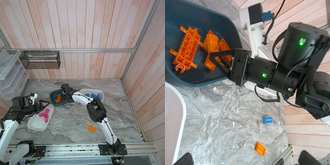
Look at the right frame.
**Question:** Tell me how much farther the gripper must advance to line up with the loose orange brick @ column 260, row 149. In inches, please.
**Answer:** 10.2 inches

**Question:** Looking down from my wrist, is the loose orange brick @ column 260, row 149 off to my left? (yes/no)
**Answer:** no

